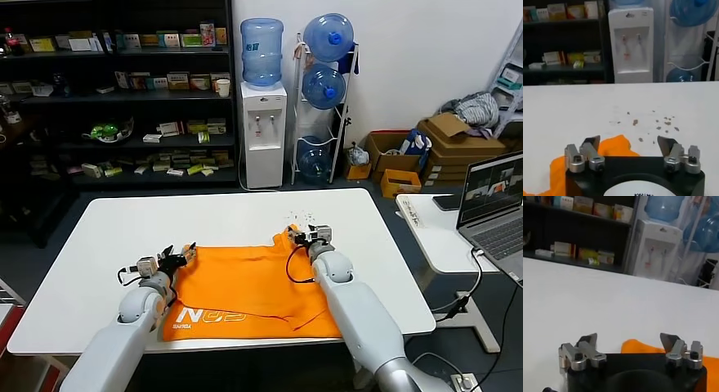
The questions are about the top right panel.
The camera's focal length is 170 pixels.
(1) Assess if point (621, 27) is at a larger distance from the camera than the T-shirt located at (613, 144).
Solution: Yes.
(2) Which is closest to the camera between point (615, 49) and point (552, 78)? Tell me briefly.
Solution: Point (615, 49) is closer.
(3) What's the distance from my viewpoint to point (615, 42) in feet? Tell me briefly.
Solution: I'd say 4.1 feet.
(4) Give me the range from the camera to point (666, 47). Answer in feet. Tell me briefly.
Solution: Depth: 4.3 feet.
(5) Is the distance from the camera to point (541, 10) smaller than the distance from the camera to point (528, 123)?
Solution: No.
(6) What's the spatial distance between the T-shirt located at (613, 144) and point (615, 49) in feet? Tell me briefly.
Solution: Straight line: 3.6 feet.
